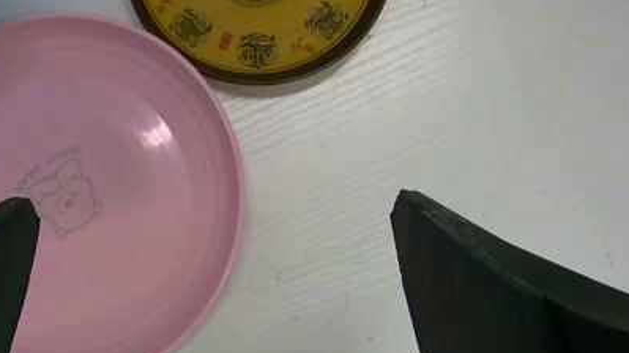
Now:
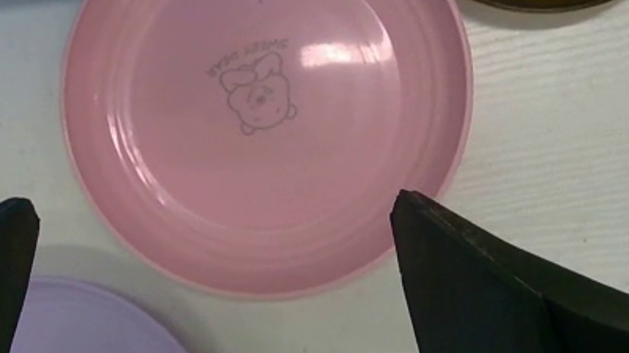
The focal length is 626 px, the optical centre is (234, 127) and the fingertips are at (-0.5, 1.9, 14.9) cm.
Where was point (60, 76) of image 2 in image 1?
out of view
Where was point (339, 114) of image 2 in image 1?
[139, 201]
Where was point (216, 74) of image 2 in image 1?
[24, 189]
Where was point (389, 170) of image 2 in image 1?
[192, 238]
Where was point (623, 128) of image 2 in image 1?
[372, 162]
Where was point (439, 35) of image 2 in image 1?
[207, 118]
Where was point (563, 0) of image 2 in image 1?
[301, 68]
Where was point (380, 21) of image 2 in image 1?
[158, 114]
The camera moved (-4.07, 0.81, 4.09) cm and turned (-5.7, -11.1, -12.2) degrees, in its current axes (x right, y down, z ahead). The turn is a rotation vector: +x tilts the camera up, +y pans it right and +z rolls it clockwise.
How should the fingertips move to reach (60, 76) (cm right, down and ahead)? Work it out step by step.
In image 1: out of view, so can't triangulate
Depth ≈ 31.8 cm
Right of the camera = (x - centre x) · depth / focal length = (60 - 234) · 31.8 / 626 = -8.8 cm
Down from the camera = (y - centre y) · depth / focal length = (76 - 127) · 31.8 / 626 = -2.6 cm
From the fingertips = (right, down, depth) - fingertips = (-8.8, -2.6, 31.8) - (-0.5, 1.9, 14.9) = (-8.3, -4.5, 16.9) cm
Between the fingers? no
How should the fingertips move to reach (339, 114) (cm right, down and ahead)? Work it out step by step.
In image 1: (139, 201)
Lens distortion: small
With the camera's turn undone = (139, 201) rotated by (5.7, 11.1, 12.2) degrees = (254, 130)
Parallax in x = 254 - 339 = -85 px
Pixels from centre = 254 - 234 = 20 px
Depth = (focal length · move right - pixels from centre · move ahead) / parallax = (626 · (-4.07) - 20 · 4.09) / (-85) = (-2547.82 - 81.8) / (-85) = -2629.62 / (-85) = 30.9 cm
Right of the camera = (x - centre x) · depth / focal length = (339 - 234) · 30.9 / 626 = 5.2 cm
Down from the camera = (y - centre y) · depth / focal length = (114 - 127) · 30.9 / 626 = -0.6 cm
From the fingertips = (right, down, depth) - fingertips = (5.2, -0.6, 30.9) - (-0.5, 1.9, 14.9) = (5.7, -2.5, 16.0) cm
Between the fingers? no
